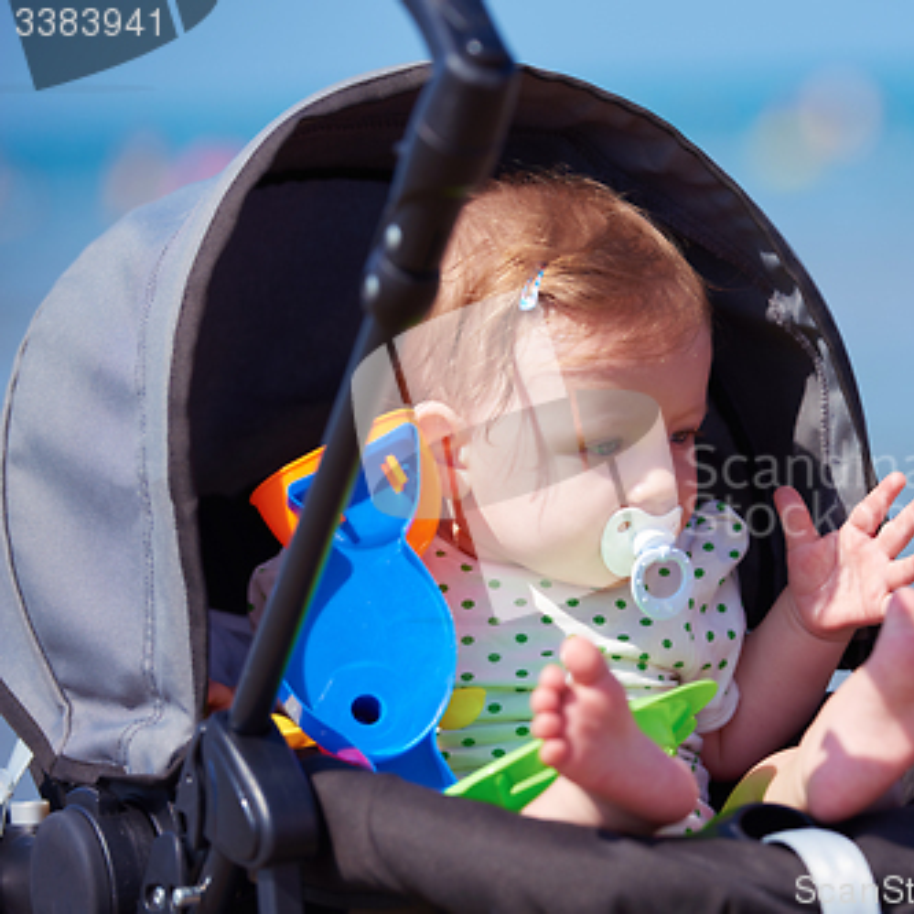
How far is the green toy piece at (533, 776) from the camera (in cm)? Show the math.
Edges: (444, 791), (717, 689)
True size ≈ 12.4 cm
Size in the image = √((717 − 444)² + (791 − 689)²) = 291 px
Focal length ≈ 5260 px
Distance = focal length × true size ÷ size in the image = 5260 × 12.4 ÷ 291 = 224.1 cm
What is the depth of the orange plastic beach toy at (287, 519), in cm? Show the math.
Edges: (249, 498), (441, 498)
True size ≈ 8.4 cm
Size in the image = 441 − 249 = 192 px
Distance = focal length × true size ÷ size in the image = 5260 × 8.4 ÷ 192 = 230.1 cm
